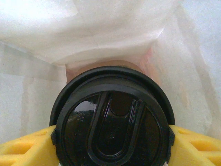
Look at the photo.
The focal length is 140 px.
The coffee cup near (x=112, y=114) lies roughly 0.8 inches from the fingertips.
